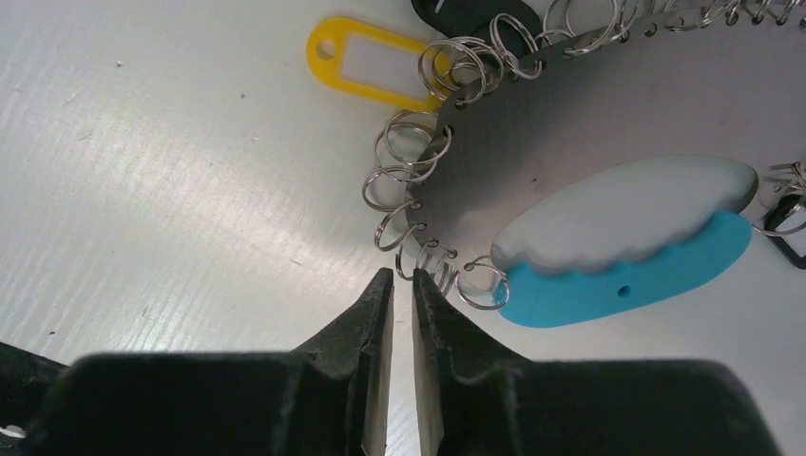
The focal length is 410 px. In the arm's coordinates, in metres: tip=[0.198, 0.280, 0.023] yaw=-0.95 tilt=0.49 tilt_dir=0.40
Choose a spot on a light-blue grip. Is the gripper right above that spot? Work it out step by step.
Light-blue grip: pixel (569, 298)
Spot straight below the gripper: (396, 254)
Gap right in the picture ≈ 0.075 m
Gap up in the picture ≈ -0.025 m
Picture right, in the arm's axes = (cos(yaw), sin(yaw)) = (cos(-0.95), sin(-0.95)) = (0.582, -0.813)
Picture up, in the arm's axes = (-sin(yaw), cos(yaw)) = (0.813, 0.582)
Move = gap right · picture right + gap up · picture up = 0.075 · (0.582, -0.813) + (-0.025) · (0.813, 0.582) = (0.023, -0.076) m
Goal = tip + move = (0.198, 0.280) + (0.023, -0.076) = (0.221, 0.204) m
Distance to move = √(0.023² + (-0.076)²) = 0.079 m
Lined up (within 0.02 m)? 0.079 ≥ 0.02, so no
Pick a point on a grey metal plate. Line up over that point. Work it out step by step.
Grey metal plate: pixel (689, 92)
Spot straight below the gripper: (396, 254)
Gap right in the picture ≈ 0.107 m
Gap up in the picture ≈ 0.061 m
Picture right, in the arm's axes = (cos(yaw), sin(yaw)) = (cos(-0.95), sin(-0.95)) = (0.582, -0.813)
Picture up, in the arm's axes = (-sin(yaw), cos(yaw)) = (0.813, 0.582)
Move = gap right · picture right + gap up · picture up = 0.107 · (0.582, -0.813) + 0.061 · (0.813, 0.582) = (0.112, -0.051) m
Goal = tip + move = (0.198, 0.280) + (0.112, -0.051) = (0.310, 0.229) m
Distance to move = √(0.112² + (-0.051)²) = 0.123 m
Lined up to begin with (within 0.02 m)? 0.123 ≥ 0.02, so no
